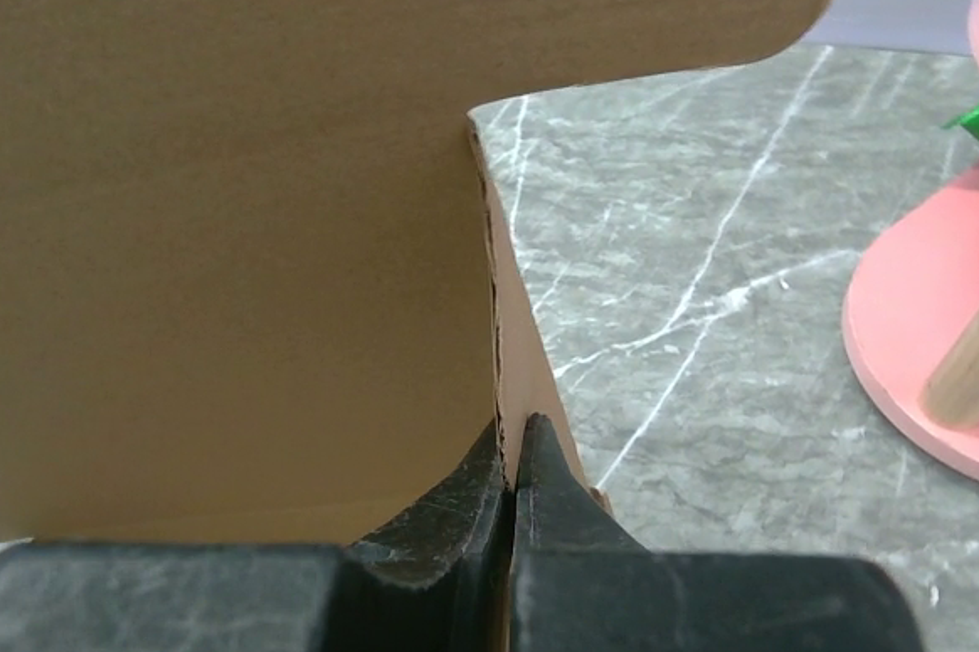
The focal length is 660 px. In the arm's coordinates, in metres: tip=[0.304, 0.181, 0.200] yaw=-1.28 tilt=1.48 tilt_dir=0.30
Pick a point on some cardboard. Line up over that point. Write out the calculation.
Cardboard: pixel (244, 313)
Going straight down, the gripper lands at: (589, 622)
Offset right in the picture ≈ -0.062 m
Offset up in the picture ≈ 0.024 m
Picture right, in the arm's axes = (cos(yaw), sin(yaw)) = (cos(-1.28), sin(-1.28)) = (0.287, -0.958)
Picture up, in the arm's axes = (-sin(yaw), cos(yaw)) = (0.958, 0.287)
Move = offset right × picture right + offset up × picture up = -0.062 × (0.287, -0.958) + 0.024 × (0.958, 0.287) = (0.005, 0.066) m
Target = tip + move = (0.304, 0.181) + (0.005, 0.066) = (0.309, 0.247) m
Distance to move = √(0.005² + 0.066²) = 0.066 m
Lined up before the move (within 0.02 m)? 0.066 ≥ 0.02, so no
